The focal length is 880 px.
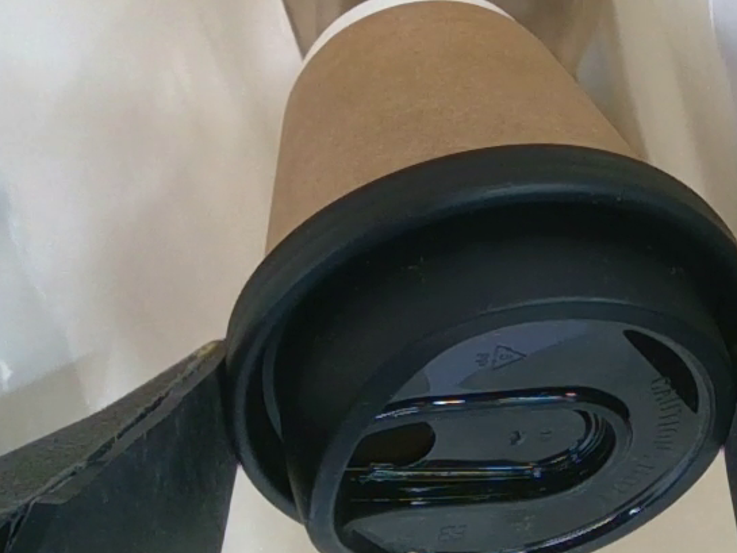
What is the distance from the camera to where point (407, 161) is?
12.5cm

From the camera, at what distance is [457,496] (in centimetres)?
13.8

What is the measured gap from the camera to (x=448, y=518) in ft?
0.458

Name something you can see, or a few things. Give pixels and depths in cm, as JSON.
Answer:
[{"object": "black lid", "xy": [498, 417], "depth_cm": 12.9}]

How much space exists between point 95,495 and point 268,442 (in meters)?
0.044

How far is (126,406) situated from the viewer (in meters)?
0.119

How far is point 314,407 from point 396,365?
0.015 metres

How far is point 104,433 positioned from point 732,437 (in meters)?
0.093

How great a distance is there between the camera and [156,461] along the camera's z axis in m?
0.112

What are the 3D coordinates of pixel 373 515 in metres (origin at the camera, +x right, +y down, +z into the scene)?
(0.001, 0.037, 0.136)

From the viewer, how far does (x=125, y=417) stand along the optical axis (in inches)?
4.47

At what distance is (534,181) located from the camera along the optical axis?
11.7 cm

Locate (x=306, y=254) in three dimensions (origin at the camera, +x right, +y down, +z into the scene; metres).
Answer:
(-0.008, -0.003, 0.122)

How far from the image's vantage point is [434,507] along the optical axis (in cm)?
13.7
